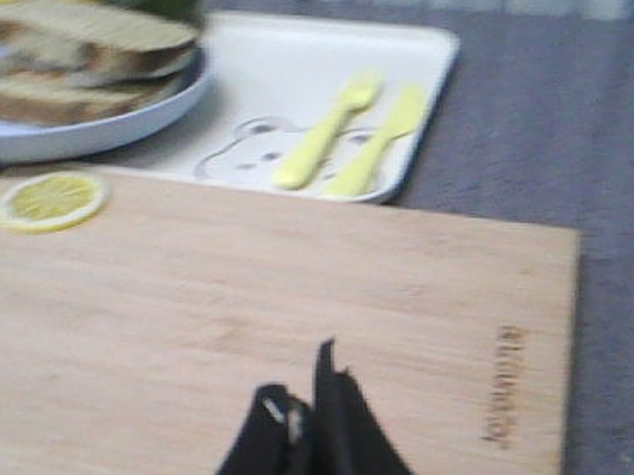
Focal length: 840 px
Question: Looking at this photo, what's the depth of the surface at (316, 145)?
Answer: 524 mm

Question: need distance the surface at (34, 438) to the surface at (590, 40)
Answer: 543 mm

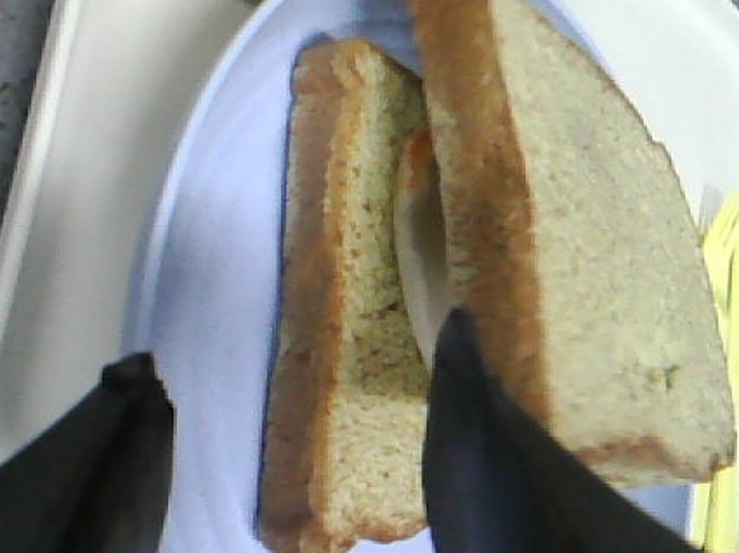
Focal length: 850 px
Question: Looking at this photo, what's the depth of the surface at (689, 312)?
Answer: 240 mm

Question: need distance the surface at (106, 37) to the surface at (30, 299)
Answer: 58 mm

